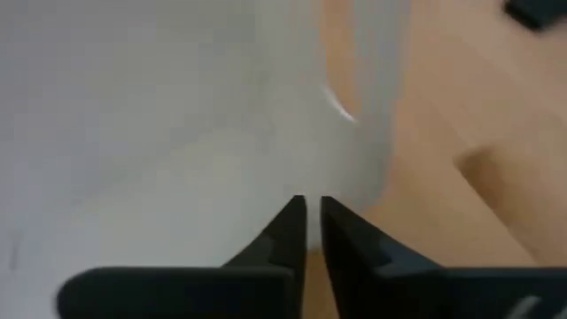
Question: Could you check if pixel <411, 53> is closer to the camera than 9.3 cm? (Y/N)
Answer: N

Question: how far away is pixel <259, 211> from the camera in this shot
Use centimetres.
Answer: ~13.1 cm

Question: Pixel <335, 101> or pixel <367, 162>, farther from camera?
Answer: pixel <335, 101>

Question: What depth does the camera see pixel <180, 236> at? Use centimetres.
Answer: ~13.3 cm

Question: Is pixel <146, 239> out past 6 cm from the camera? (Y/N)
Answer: Y

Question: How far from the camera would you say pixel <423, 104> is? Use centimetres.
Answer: ~13.0 cm

